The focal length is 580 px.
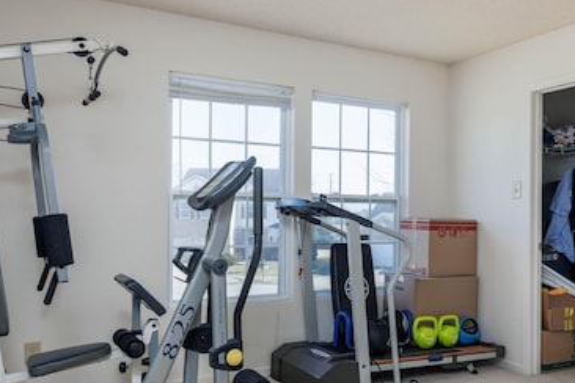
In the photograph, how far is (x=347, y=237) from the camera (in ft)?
11.7

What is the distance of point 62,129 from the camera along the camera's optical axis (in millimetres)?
3487

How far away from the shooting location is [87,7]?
358 centimetres

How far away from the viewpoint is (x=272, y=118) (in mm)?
4131

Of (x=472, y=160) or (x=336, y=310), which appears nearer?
(x=336, y=310)

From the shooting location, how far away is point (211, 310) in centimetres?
246

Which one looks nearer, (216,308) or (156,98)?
(216,308)

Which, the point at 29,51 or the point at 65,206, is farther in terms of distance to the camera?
the point at 65,206

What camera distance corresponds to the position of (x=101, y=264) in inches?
139

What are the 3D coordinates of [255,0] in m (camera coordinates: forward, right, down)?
(3.50, -0.18, -1.11)

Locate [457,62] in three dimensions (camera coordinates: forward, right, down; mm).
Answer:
(4656, 1395, -1053)

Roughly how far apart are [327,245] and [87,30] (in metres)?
2.11

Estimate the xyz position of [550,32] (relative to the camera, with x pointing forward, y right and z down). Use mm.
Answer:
(3825, 1788, -1082)

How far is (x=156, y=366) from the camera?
234 cm

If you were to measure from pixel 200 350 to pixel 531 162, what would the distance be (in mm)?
2728

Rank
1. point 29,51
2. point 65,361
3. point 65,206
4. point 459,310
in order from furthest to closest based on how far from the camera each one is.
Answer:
point 459,310
point 65,206
point 29,51
point 65,361

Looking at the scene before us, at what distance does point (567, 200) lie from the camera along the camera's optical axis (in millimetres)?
4255

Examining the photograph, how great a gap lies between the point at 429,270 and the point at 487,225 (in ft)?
2.02

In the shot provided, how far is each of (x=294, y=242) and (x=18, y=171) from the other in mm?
1757

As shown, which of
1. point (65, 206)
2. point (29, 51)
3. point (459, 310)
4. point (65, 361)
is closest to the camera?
point (65, 361)

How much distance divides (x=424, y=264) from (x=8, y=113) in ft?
9.32

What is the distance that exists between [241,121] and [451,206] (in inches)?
74.8

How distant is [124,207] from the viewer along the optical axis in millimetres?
3605
